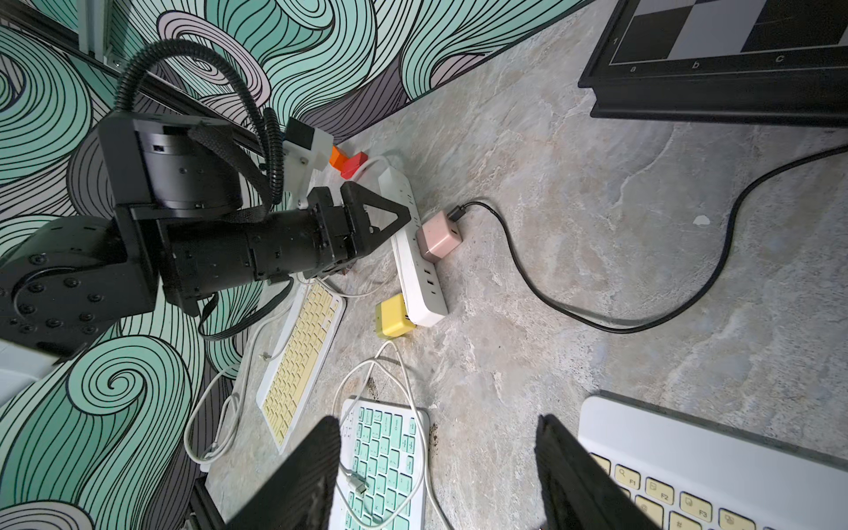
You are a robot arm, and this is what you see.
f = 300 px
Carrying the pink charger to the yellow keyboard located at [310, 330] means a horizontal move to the left in the frame.
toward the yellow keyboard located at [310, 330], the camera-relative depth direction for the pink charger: farther
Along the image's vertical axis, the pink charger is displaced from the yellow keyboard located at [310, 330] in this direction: up.
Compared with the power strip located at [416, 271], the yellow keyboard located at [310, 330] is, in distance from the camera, farther.
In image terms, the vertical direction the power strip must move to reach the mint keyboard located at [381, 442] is down.
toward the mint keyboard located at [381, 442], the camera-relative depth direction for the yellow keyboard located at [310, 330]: closer
